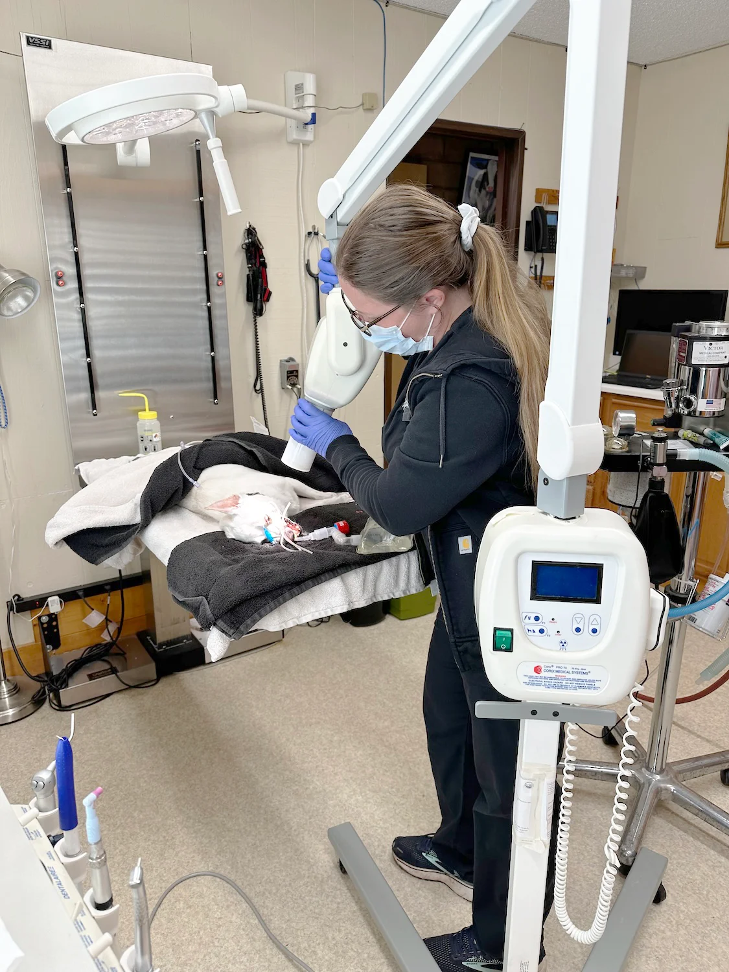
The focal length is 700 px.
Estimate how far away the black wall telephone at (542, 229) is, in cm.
361.7
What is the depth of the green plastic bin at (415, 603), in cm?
300.6
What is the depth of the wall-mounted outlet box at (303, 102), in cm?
265.7
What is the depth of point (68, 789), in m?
0.709
